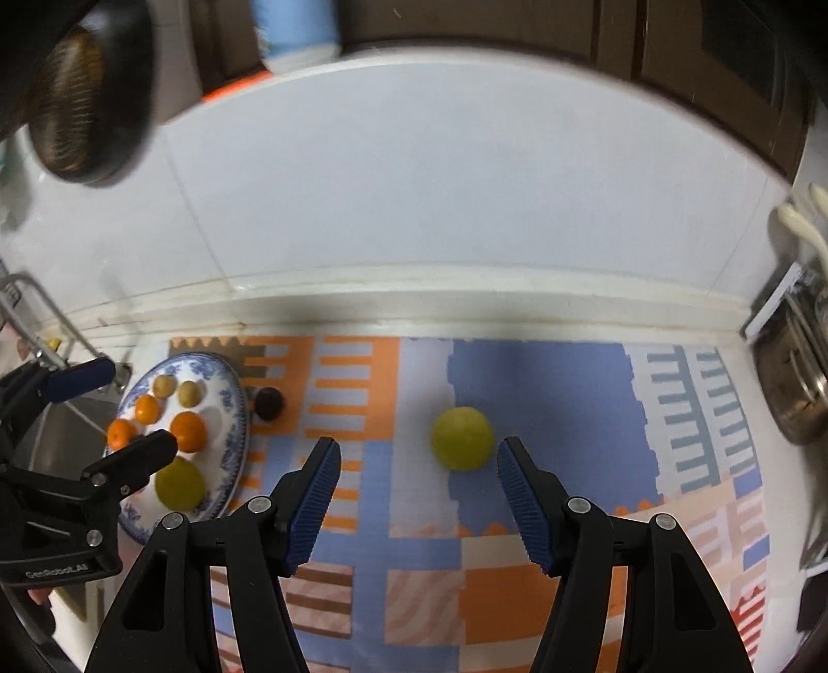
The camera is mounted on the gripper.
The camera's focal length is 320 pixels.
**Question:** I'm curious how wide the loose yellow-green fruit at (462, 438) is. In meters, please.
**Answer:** 0.046

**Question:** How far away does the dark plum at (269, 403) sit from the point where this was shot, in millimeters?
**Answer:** 254

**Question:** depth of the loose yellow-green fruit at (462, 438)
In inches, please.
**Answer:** 8.3

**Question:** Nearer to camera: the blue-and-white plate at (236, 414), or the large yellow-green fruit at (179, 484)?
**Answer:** large yellow-green fruit

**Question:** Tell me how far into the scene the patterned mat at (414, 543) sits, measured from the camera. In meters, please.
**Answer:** 0.204

